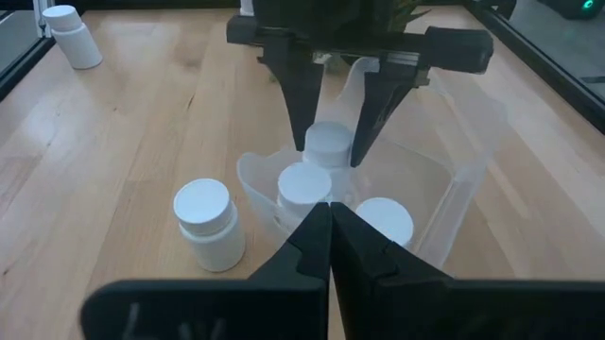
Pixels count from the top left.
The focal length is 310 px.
[request] Could you check if the bottle near (204,207) is to the left or right of the cap near (381,212) in this image?
[reply] Left
[request] Quick check: is the bottle near (204,207) more than 2 cm wide? Answer yes or no.
[reply] Yes
